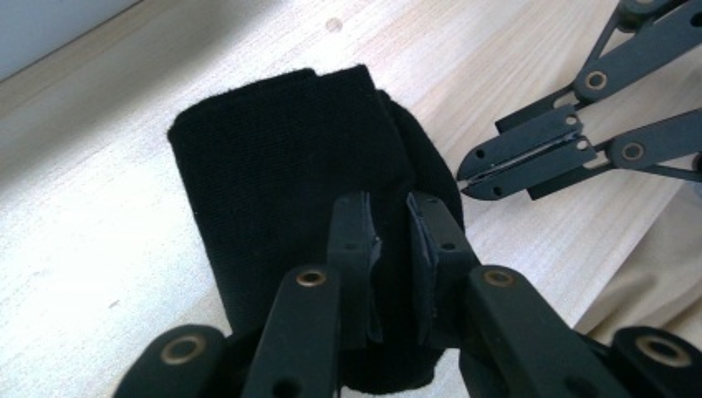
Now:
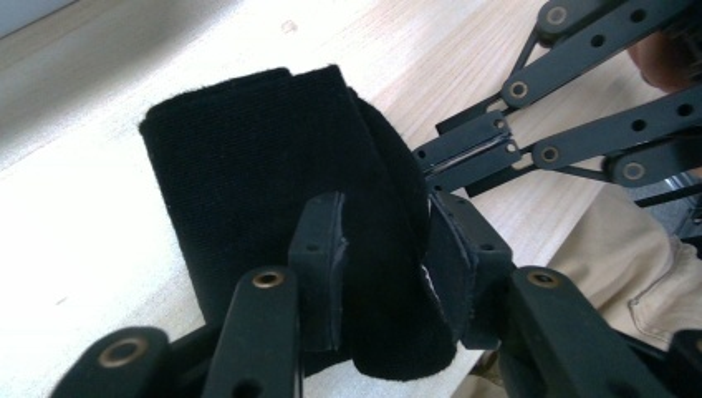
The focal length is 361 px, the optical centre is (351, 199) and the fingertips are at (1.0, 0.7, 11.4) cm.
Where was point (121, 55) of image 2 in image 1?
[170, 59]
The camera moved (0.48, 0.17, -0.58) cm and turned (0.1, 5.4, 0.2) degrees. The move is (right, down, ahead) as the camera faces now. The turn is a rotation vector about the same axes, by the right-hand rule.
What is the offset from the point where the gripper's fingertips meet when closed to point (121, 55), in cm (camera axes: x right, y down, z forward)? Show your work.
Match in image 1: (170, 59)
Lens distortion: small
Corrected for the turn = (170, 59) rotated by (-0.1, -5.4, -0.2) degrees = (125, 53)
Parallax in x = 125 − 121 = 4 px, too small to triangulate
Estimated depth ≈ 12.1 cm
Right of the camera = (x − centre x) × depth / focal length = (121 − 351) × 12.1 / 361 = -7.7 cm
Down from the camera = (y − centre y) × depth / focal length = (55 − 199) × 12.1 / 361 = -4.8 cm
Offset = (right, down, depth) − fingertips = (-7.7, -4.8, 12.1) − (1.0, 0.7, 11.4) = (-8.7, -5.5, 0.7) cm
Would closing now pinch that exact spot? no
